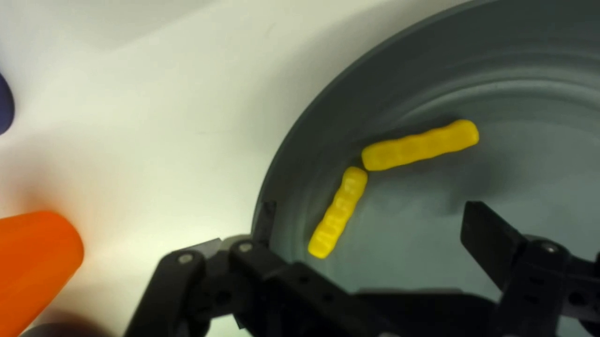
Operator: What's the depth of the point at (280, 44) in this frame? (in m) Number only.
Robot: 0.179
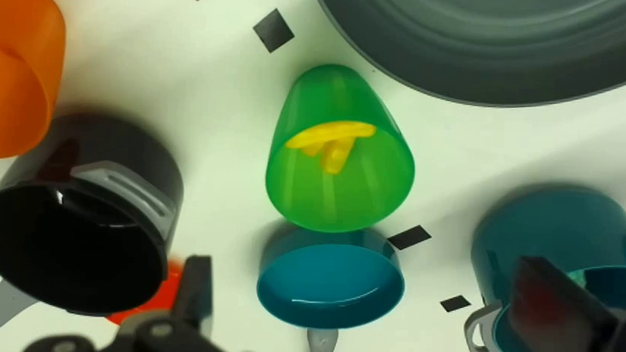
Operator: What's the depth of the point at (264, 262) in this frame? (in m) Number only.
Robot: 0.430
